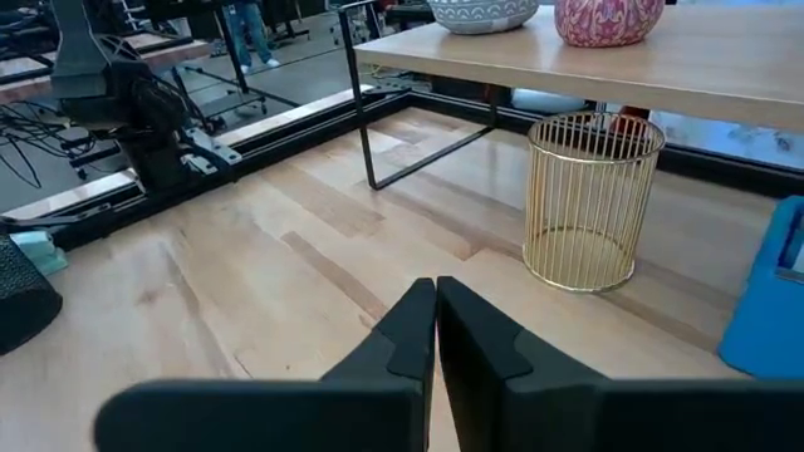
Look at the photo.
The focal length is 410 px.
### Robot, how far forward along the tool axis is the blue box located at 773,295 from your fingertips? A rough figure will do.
Still 8 cm.

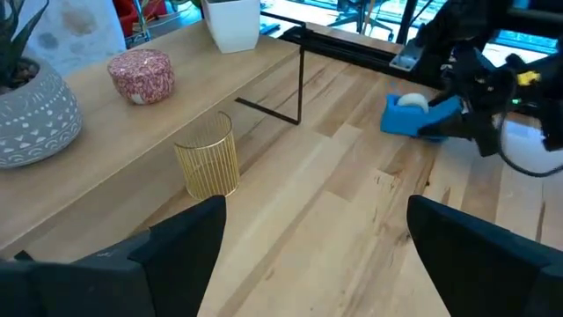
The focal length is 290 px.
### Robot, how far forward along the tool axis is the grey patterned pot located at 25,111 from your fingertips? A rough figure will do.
Still 11 cm.

